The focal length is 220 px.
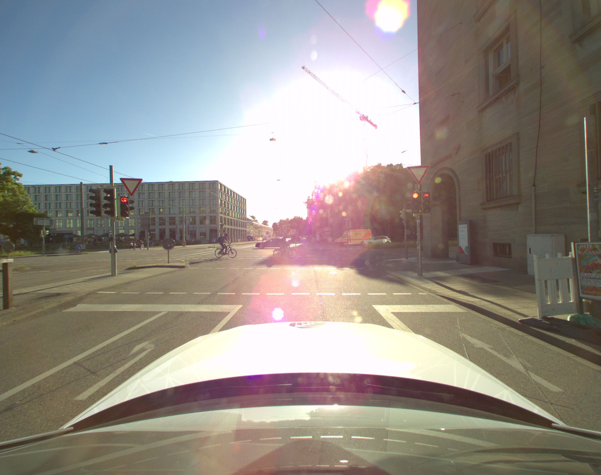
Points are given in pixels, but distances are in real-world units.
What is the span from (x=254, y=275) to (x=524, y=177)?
10.3 m

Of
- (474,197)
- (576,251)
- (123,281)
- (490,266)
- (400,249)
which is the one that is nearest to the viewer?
(576,251)

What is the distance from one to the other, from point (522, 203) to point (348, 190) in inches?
1457

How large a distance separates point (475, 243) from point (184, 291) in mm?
11598

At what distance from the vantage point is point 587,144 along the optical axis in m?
3.57

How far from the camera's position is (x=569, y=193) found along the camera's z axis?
20.8ft

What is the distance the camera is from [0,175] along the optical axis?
39.8 m

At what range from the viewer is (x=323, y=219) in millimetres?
48229

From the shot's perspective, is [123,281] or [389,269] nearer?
[123,281]

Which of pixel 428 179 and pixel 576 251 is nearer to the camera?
pixel 576 251

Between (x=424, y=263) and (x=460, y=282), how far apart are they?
15.3 ft

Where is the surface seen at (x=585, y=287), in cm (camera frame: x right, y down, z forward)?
(443, 79, 355)

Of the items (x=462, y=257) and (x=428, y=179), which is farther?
(x=428, y=179)

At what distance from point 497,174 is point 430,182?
15.3 feet

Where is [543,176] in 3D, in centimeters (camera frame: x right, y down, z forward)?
(749, -185, 706)

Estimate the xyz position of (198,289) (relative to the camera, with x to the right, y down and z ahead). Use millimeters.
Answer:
(-3230, 1601, 6851)

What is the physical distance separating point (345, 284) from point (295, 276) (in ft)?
7.68

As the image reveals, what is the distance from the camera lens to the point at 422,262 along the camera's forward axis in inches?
465

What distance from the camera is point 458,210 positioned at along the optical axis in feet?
36.2

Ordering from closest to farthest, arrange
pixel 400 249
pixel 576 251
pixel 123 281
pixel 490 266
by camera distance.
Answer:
pixel 576 251
pixel 123 281
pixel 490 266
pixel 400 249

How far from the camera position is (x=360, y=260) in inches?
601

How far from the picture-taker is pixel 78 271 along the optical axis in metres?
11.4

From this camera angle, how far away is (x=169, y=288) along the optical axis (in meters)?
6.95
